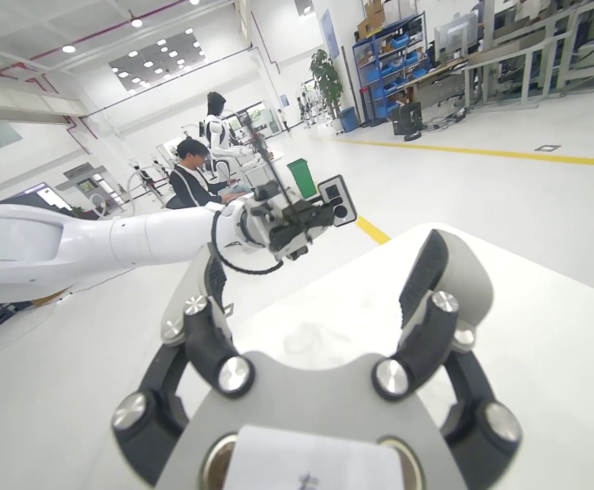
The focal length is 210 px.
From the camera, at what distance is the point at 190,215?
32.2cm

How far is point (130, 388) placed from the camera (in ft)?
4.341

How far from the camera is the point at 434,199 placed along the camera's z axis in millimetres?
1753

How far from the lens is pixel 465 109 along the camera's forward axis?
3136mm

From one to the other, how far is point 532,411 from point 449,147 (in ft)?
9.440

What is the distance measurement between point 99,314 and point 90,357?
70.0 centimetres

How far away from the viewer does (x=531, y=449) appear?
0.206 m

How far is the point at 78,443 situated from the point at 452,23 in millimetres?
5689

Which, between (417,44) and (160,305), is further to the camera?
(417,44)

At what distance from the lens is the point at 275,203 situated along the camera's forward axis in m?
0.201

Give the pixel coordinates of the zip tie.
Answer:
[280,181]

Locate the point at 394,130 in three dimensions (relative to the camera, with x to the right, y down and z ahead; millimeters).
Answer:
(1386, -1716, 3575)

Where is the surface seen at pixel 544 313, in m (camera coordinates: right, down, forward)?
(0.330, 0.121, 0.296)

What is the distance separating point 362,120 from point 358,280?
16.639ft

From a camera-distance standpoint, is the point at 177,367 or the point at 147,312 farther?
the point at 147,312

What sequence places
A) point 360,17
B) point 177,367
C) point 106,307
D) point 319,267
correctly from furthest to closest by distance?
point 360,17, point 106,307, point 319,267, point 177,367

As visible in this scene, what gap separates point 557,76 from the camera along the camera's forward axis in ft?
8.254

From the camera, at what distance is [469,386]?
6.1 cm
